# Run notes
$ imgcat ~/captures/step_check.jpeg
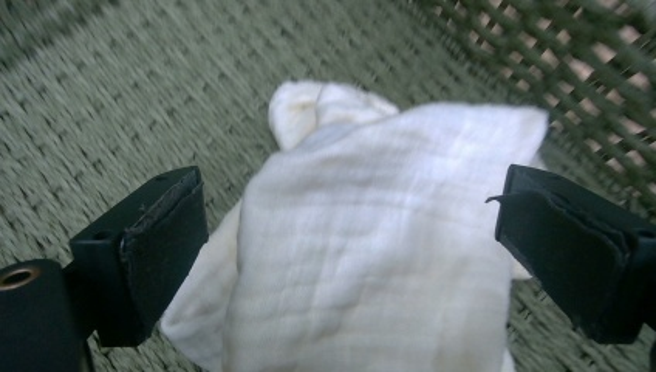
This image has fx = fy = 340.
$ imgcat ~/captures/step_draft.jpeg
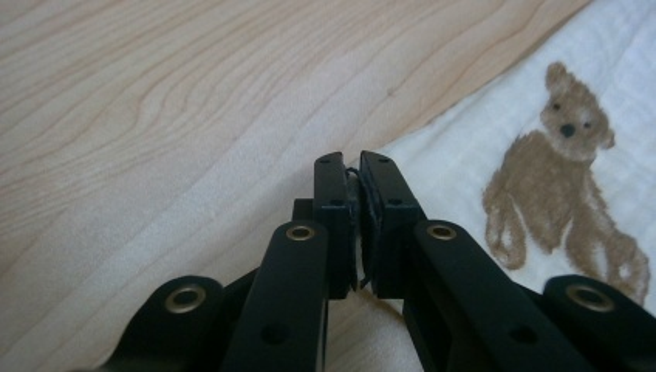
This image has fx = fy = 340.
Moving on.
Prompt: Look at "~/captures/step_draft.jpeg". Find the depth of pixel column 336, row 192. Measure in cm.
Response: 8.5 cm

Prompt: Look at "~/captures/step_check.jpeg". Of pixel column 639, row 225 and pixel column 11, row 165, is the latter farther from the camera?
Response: yes

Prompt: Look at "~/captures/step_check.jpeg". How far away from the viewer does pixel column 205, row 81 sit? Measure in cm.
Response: 16.8 cm

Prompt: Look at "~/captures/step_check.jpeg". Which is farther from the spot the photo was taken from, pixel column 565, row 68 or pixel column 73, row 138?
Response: pixel column 73, row 138

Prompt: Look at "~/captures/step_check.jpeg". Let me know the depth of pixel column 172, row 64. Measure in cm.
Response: 17.1 cm

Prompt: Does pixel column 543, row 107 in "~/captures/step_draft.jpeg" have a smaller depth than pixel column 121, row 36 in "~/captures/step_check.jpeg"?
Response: yes

